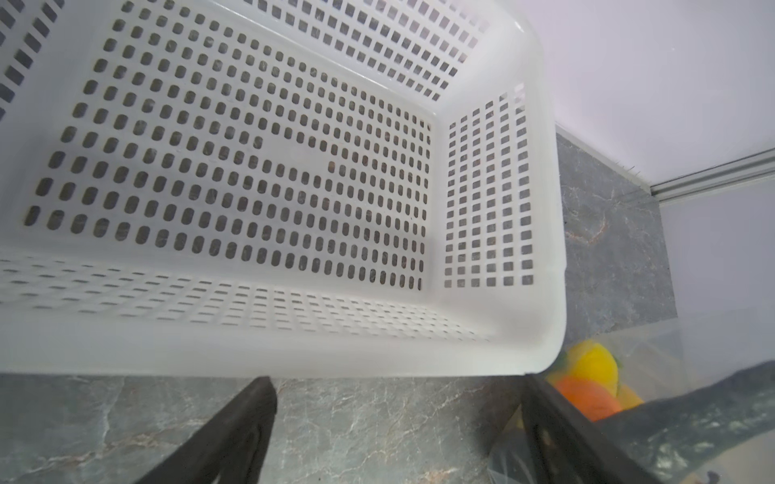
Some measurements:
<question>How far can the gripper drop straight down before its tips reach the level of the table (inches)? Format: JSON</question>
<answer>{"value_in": 5}</answer>
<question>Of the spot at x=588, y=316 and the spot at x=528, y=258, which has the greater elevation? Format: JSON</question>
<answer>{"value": "spot at x=528, y=258"}</answer>
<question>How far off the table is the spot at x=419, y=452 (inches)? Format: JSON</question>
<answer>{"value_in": 0}</answer>
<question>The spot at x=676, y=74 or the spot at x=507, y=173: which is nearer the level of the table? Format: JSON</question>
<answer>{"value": "spot at x=507, y=173"}</answer>
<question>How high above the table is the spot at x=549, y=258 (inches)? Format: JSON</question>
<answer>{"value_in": 4}</answer>
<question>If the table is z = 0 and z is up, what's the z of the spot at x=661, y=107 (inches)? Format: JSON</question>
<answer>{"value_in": 3}</answer>
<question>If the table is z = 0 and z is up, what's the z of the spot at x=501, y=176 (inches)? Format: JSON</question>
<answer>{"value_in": 3}</answer>
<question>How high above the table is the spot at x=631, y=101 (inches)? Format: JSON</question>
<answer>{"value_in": 3}</answer>
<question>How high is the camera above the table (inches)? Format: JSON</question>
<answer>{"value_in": 9}</answer>
